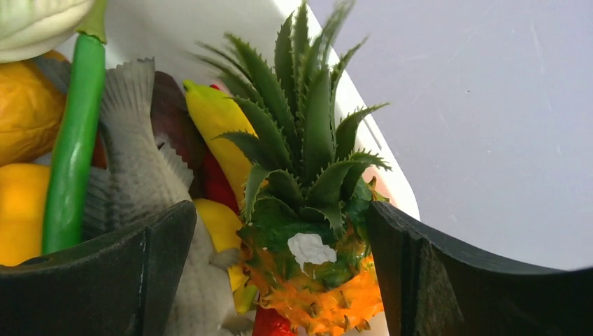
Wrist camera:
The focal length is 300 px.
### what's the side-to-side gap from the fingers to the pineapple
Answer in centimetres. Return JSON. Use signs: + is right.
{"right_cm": 1.4}

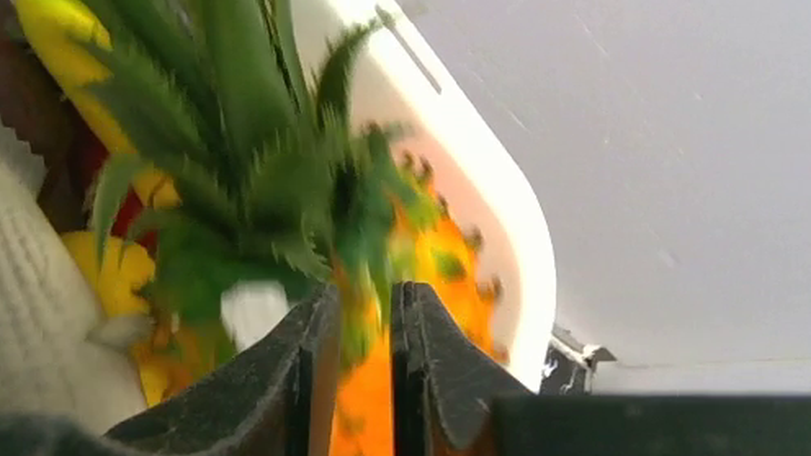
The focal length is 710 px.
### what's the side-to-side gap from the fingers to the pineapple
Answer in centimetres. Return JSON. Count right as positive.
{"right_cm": -1.4}

